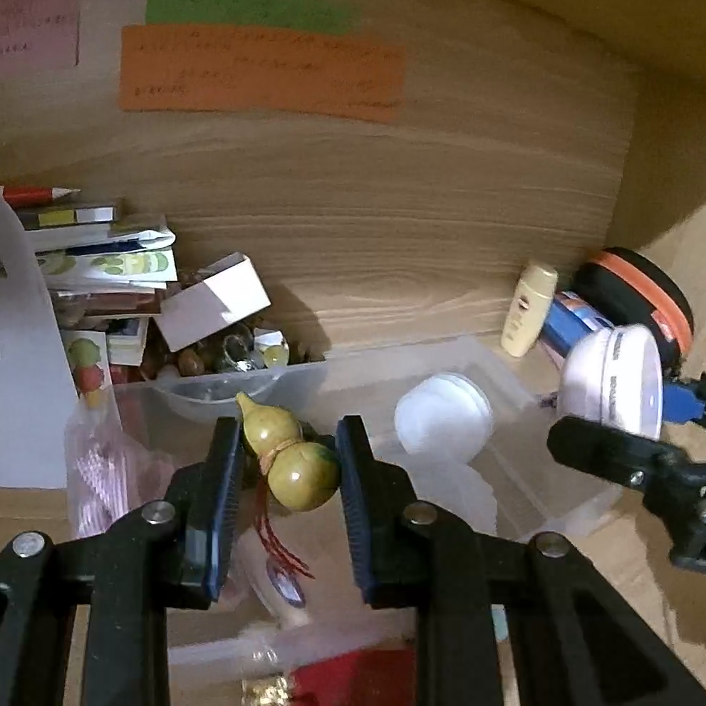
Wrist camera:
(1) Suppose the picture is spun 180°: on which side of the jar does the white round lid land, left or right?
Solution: Right
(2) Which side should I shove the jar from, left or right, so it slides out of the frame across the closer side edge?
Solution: Left
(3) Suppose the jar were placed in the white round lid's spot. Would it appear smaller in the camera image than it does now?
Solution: Yes
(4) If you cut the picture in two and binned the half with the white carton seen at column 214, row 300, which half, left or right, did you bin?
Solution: Left
